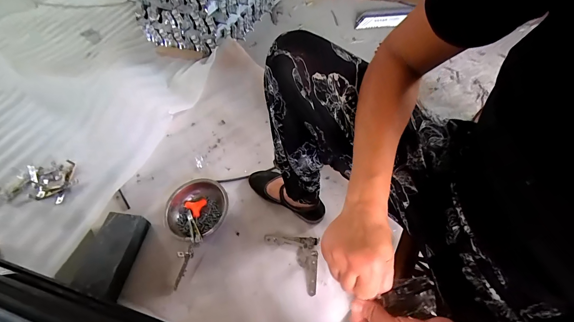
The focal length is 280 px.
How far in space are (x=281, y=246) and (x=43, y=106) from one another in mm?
1087

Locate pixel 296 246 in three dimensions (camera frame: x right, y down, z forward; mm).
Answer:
(27, 235, 776)

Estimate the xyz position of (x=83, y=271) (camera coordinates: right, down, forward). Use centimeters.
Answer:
(-49.8, 27.0, 69.1)

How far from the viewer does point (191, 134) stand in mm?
1040

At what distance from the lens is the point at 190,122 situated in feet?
3.520

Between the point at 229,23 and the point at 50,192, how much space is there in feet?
3.015

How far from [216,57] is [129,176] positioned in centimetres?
59.5

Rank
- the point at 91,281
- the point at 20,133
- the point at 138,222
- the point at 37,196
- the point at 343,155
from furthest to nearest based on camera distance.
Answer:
1. the point at 20,133
2. the point at 37,196
3. the point at 138,222
4. the point at 91,281
5. the point at 343,155

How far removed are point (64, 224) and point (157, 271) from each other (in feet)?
1.159

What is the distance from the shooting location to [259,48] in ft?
4.436

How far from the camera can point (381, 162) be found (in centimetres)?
37.6

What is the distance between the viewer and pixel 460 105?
3.508 feet

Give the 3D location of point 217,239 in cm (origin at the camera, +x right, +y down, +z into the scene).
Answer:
(-19.2, 21.9, 79.0)

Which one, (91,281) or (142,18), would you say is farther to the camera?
(142,18)

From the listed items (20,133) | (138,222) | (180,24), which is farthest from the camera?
(180,24)

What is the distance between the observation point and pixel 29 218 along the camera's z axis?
87.2cm

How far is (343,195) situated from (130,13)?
1336mm

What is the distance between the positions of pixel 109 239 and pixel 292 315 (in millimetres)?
525

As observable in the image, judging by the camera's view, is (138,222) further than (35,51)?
No

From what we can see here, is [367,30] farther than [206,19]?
Yes

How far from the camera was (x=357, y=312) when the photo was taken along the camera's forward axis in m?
0.345

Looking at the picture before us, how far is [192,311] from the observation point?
69.0cm

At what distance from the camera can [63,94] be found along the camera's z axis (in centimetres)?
111.0
